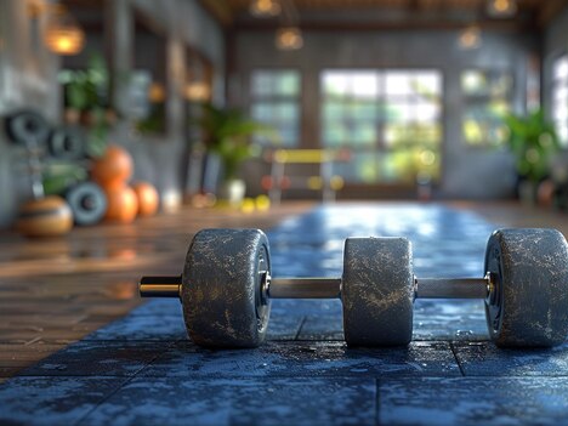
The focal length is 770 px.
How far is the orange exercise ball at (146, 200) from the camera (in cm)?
739.5
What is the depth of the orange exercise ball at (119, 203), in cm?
670.3
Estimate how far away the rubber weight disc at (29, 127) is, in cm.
549.2
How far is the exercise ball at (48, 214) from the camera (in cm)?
511.7
